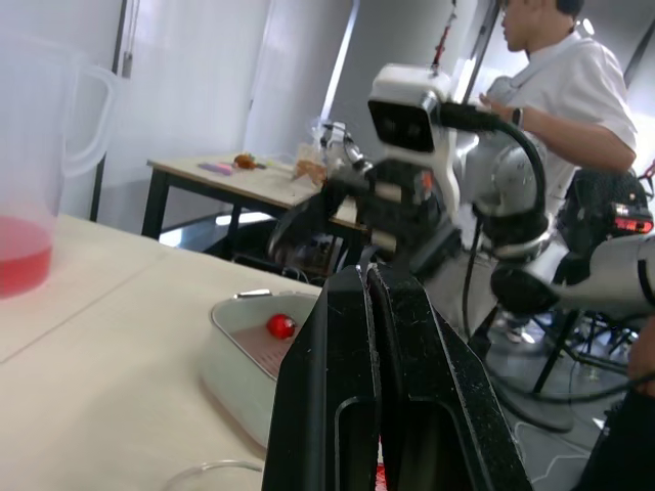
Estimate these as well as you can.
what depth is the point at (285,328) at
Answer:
Roughly 42.3 cm.
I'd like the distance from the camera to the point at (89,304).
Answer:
Roughly 45.3 cm.
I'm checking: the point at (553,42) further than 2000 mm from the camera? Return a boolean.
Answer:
False
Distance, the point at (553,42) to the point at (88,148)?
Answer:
Roughly 104.8 cm.
